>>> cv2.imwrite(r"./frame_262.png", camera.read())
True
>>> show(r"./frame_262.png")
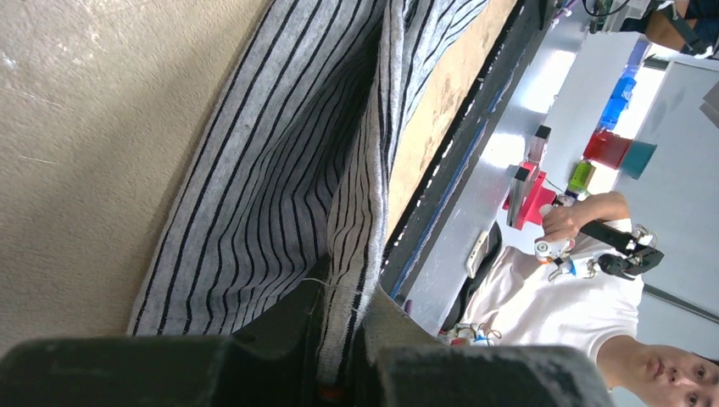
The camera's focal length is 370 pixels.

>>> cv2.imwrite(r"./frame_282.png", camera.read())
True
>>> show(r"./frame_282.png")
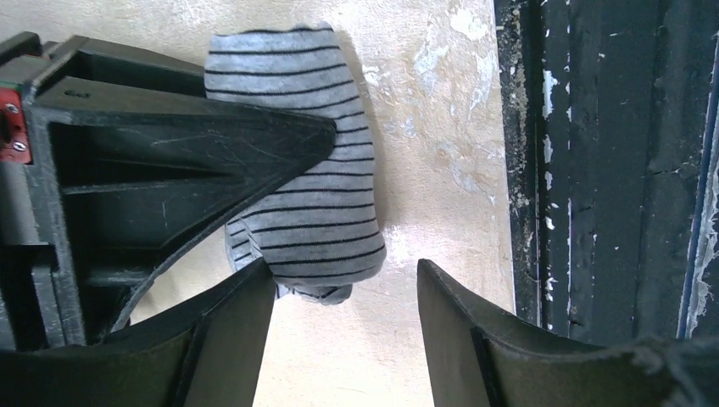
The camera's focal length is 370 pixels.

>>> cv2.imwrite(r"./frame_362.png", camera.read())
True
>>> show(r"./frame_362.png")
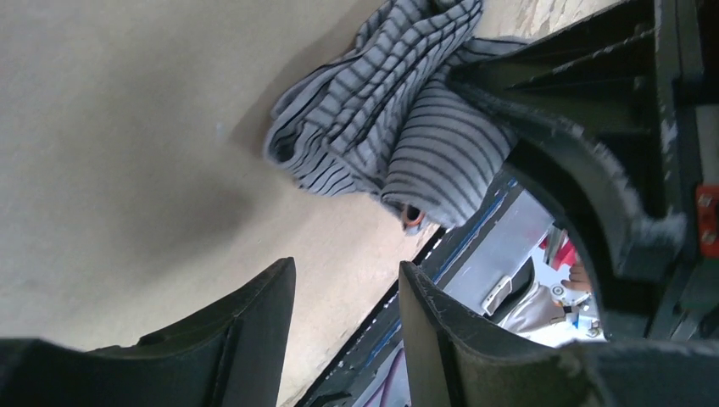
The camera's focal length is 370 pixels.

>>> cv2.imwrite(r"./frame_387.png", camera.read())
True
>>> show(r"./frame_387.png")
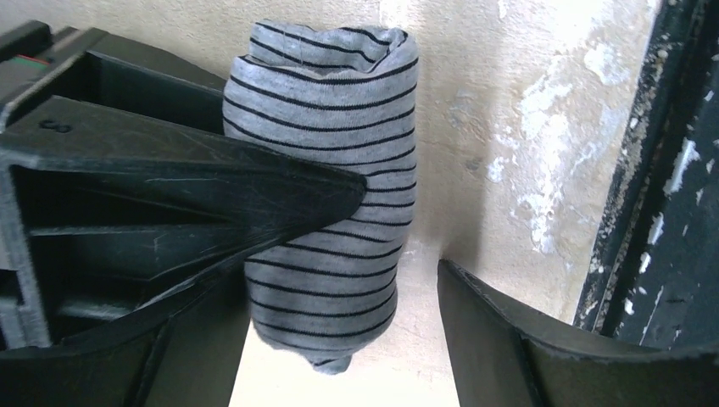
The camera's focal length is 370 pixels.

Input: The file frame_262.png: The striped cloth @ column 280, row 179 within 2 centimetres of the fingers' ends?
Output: no
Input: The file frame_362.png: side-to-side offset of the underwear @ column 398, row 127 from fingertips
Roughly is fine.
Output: right by 2 centimetres
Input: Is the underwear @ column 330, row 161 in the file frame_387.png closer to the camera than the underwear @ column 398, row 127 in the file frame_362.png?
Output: yes
